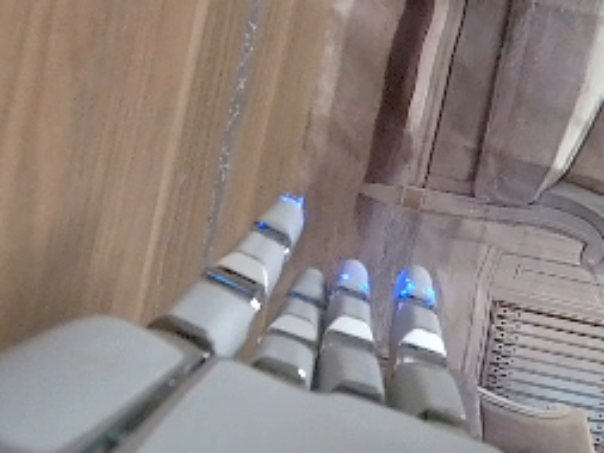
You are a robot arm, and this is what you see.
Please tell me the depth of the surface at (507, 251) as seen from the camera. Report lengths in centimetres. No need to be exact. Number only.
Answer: 60
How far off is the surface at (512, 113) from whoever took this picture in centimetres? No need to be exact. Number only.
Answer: 54
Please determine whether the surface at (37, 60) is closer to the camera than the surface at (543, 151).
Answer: yep
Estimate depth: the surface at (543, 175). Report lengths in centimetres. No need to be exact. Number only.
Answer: 54
